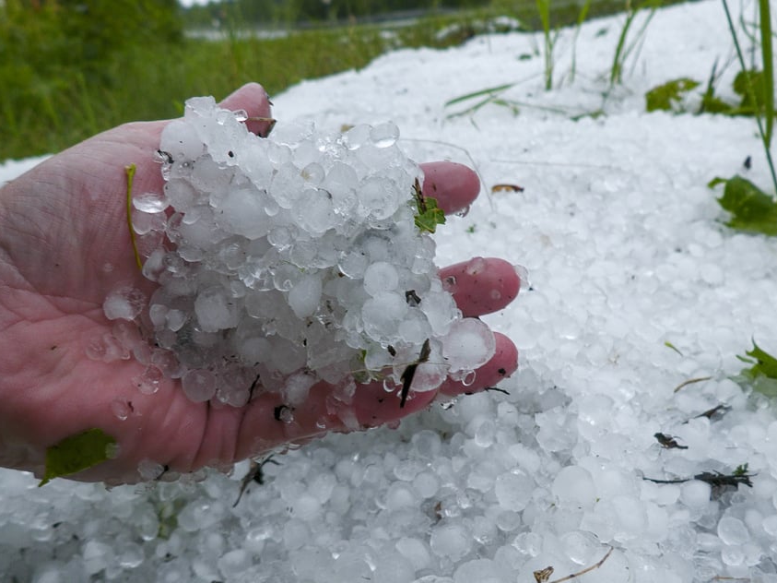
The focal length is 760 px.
**Question:** If you stretched a string from the ice chunk at pixel (243,213) straight to the green leaf fragment at pixel (76,454), how long would it be?
**Answer:** about 8.2 cm

**Question:** If you stretched a string from the clump of hailstones at pixel (288,267) straight to pixel (107,410), how long would it be?
**Answer:** about 6.6 cm

**Question:** If you stretched a string from the small twig at pixel (130,209) straight to pixel (227,419), how long would it be?
**Answer:** about 7.0 cm

**Question:** If you stretched a string from pixel (304,499) straight to pixel (100,232), how long would it be?
**Answer:** about 10.3 cm

**Question:** is the camera less than 12 cm away from the green leaf fragment at pixel (76,454)
Yes or no?
**Answer:** no

